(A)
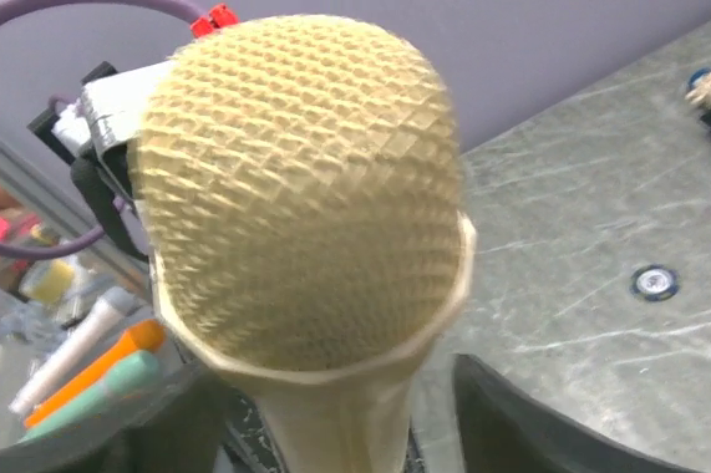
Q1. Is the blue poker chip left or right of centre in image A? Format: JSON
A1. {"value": "right"}

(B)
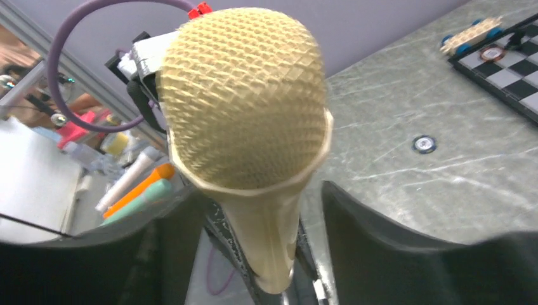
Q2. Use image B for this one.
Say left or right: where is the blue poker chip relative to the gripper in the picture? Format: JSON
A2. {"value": "right"}

